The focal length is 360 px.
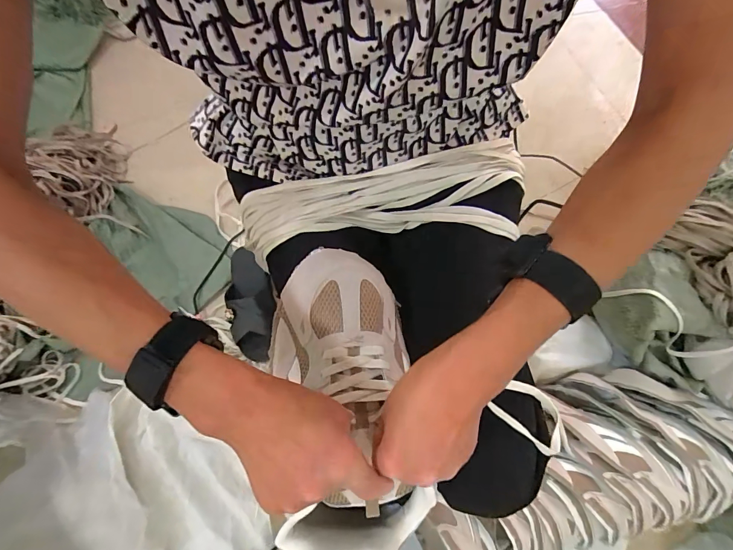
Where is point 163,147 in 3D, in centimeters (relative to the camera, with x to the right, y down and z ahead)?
(-45.3, -28.6, 82.0)

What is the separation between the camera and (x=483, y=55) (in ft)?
0.795

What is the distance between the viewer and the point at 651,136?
192mm

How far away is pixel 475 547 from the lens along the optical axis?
47.1cm

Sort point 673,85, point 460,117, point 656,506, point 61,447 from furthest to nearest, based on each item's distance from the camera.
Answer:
point 61,447
point 656,506
point 460,117
point 673,85

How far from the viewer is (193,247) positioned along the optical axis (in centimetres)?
75.0

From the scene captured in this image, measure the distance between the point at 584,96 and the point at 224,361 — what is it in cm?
95.4

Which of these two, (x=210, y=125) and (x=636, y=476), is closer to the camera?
(x=210, y=125)

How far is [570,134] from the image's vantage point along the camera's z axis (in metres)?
0.815

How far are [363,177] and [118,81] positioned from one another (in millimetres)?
768

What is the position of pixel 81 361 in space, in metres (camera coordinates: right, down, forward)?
(-0.547, 0.168, 0.715)

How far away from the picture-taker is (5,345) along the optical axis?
26.36 inches

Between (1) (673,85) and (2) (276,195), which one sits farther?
(2) (276,195)

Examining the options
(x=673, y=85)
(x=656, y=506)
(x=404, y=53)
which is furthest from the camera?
(x=656, y=506)

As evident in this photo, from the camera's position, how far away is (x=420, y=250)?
1.275 ft

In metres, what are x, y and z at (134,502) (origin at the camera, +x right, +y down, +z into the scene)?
(-0.369, 0.364, 0.591)

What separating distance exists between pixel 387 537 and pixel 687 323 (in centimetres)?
53.1

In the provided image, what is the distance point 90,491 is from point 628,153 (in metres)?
0.828

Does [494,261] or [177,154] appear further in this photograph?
[177,154]

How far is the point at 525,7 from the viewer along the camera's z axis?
21.3 cm

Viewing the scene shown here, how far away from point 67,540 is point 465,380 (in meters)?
0.675

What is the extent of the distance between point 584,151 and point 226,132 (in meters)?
0.773

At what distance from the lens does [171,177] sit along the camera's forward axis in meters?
0.809
